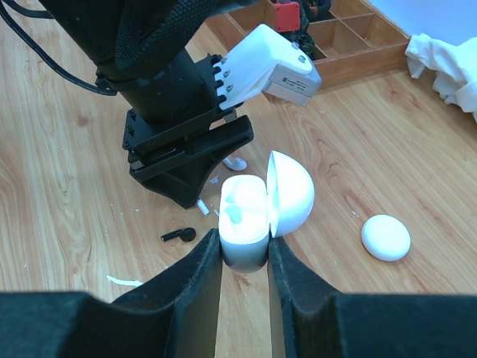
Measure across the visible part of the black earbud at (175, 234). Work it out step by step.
True span ≈ 3.0 cm
Edges: (164, 234), (195, 234)
Apparent span = 195 - 164 = 31 px
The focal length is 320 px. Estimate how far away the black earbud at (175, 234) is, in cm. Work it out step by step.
Distance from the camera = focal length · true span / apparent span = 320 · 3.0 / 31 = 31.0 cm
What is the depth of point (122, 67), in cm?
18.8
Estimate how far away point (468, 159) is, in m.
0.43
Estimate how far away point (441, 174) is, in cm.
41.1
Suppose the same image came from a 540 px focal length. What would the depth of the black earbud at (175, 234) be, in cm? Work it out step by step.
Distance from the camera = focal length · true span / apparent span = 540 · 3.0 / 31 = 52.3 cm
